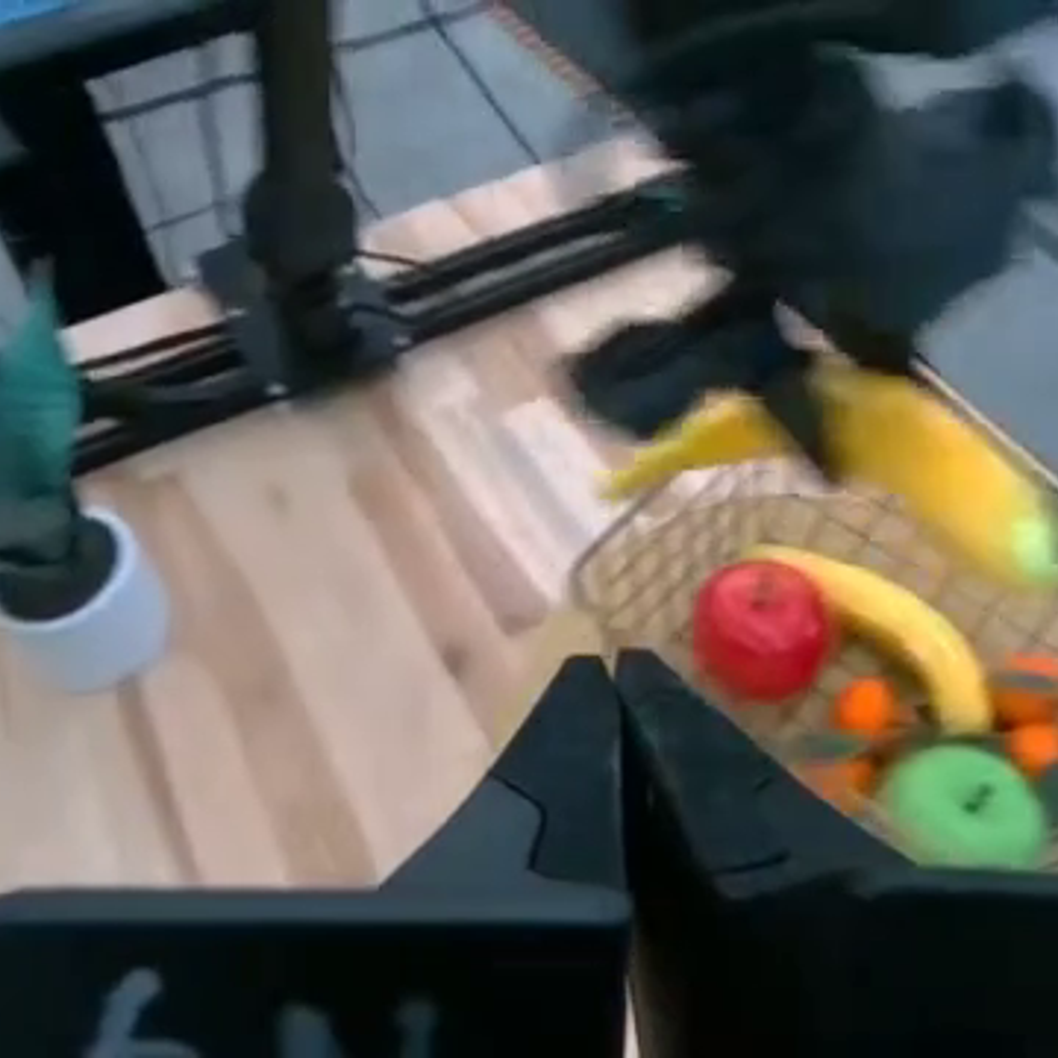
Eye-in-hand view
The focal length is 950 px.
pos of the yellow banana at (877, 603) relative to cam, x right, y down, z forward, in cm
Answer: (22.3, 4.1, 57.5)
